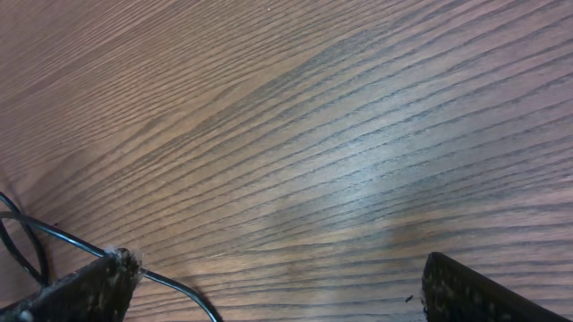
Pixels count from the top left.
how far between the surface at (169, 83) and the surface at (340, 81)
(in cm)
~14.2 cm
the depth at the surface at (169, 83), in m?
About 0.241 m.
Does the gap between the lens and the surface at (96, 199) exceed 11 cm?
Yes.
